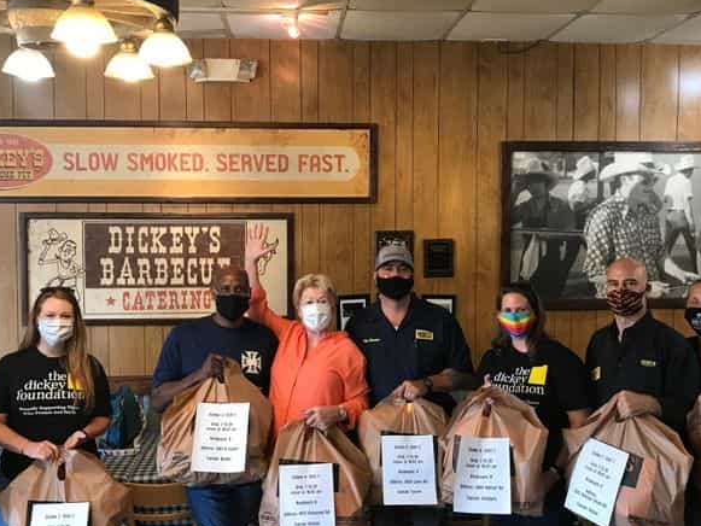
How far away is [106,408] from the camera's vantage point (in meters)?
2.44

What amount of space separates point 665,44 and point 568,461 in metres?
2.92

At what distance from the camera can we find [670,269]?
4.07 meters

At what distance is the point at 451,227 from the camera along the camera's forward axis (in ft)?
13.1

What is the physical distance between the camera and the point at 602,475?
7.25ft

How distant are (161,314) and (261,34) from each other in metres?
1.75

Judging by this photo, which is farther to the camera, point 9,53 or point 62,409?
point 9,53

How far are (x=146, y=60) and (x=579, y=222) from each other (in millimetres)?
2781

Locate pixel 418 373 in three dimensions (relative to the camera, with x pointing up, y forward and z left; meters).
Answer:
(-0.45, 2.64, -0.27)

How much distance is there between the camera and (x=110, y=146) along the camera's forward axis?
12.5 feet

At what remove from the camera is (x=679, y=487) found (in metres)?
2.13

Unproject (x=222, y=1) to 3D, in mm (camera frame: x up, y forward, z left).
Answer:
(1311, 3265, 642)

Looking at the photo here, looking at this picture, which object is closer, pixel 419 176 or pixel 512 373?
pixel 512 373

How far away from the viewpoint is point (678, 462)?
2.13m

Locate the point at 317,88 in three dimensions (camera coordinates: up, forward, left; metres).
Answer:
(1.05, 3.92, 0.20)

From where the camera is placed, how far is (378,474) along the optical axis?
2422 mm

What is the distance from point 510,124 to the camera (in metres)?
4.01

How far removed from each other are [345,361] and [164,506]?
97 cm

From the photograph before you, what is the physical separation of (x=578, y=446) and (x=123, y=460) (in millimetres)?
2115

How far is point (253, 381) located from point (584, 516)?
51.0 inches

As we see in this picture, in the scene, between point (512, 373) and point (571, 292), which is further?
point (571, 292)
